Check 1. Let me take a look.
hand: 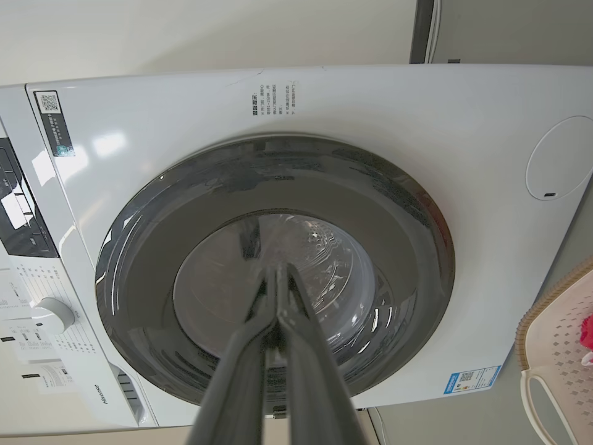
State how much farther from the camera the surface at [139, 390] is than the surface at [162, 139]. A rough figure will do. 22 centimetres.
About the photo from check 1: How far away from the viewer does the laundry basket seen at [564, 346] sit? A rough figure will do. 38 centimetres.
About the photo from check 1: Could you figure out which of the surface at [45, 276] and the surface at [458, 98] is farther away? The surface at [45, 276].
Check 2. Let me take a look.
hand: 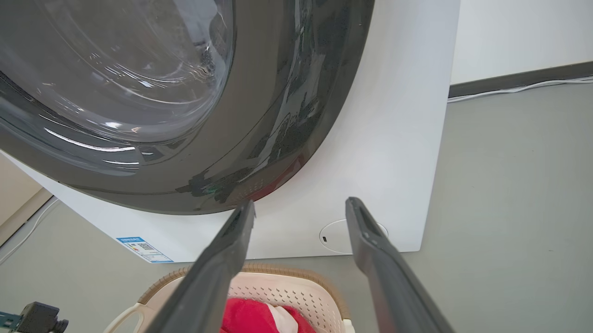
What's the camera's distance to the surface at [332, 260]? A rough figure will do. 41 centimetres.
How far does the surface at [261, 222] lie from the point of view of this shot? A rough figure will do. 34 centimetres.
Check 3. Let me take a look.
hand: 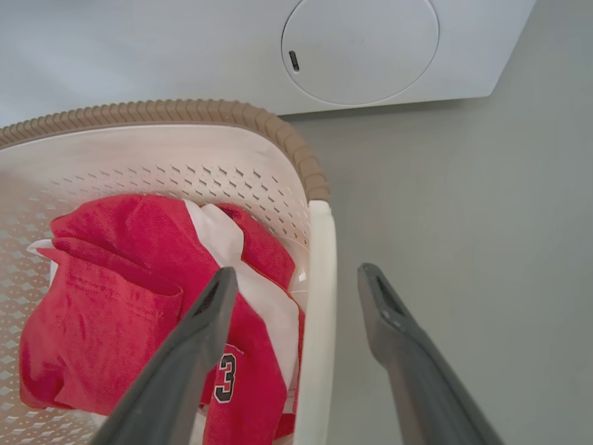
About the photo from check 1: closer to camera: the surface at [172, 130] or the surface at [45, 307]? The surface at [172, 130].
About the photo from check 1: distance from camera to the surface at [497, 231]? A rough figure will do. 40 centimetres.
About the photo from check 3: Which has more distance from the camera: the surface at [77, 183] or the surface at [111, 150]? The surface at [77, 183].
